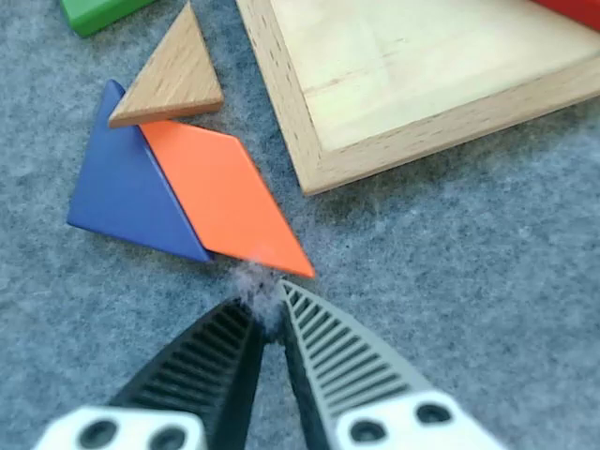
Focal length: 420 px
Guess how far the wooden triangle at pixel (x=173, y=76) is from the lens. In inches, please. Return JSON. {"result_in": 5.0}
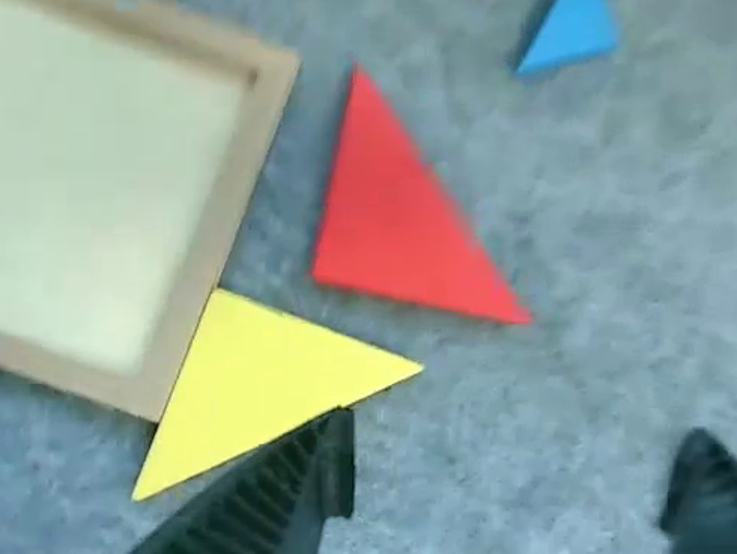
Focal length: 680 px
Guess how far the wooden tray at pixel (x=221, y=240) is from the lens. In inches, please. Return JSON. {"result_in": 8.1}
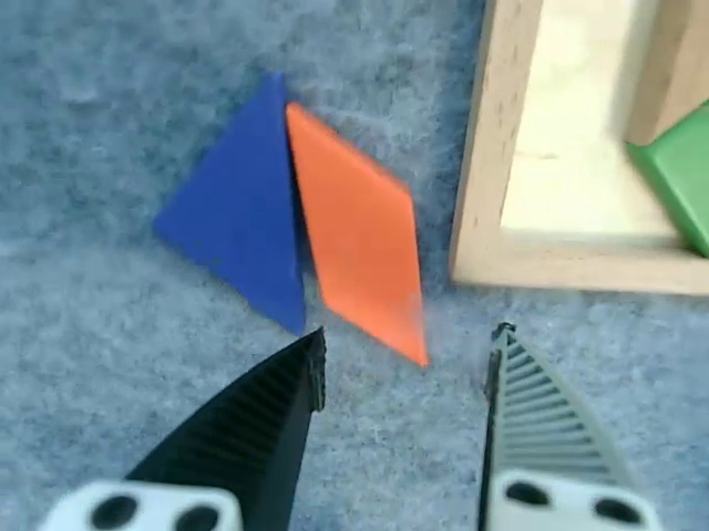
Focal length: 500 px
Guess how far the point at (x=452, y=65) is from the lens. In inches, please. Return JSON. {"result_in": 4.3}
